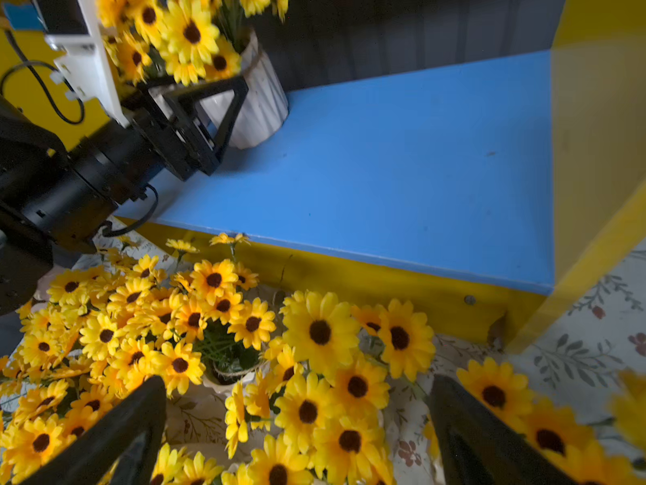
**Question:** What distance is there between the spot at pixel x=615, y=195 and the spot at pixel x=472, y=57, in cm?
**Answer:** 43.5 cm.

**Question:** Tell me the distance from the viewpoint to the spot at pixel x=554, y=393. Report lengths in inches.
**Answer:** 9.7 in.

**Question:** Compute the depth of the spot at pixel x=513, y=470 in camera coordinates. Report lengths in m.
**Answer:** 0.066 m.

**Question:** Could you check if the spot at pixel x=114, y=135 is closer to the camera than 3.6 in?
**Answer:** Nope.

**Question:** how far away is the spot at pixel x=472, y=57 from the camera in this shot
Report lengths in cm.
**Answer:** 43.9 cm.

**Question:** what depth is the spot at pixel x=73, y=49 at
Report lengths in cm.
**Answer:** 18.3 cm.

